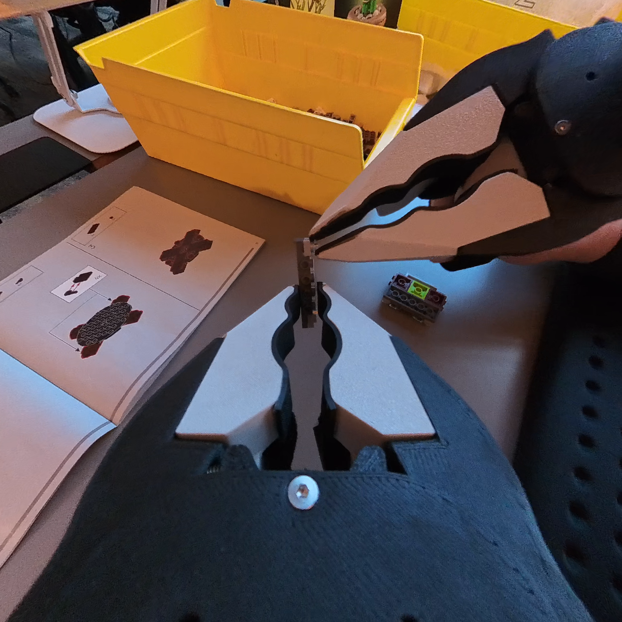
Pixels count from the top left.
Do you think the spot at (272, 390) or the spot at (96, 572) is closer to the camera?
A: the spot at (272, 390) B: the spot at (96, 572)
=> B: the spot at (96, 572)
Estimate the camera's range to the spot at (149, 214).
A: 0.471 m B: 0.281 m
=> B: 0.281 m
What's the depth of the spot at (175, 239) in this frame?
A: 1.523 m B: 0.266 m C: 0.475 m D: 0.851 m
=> B: 0.266 m
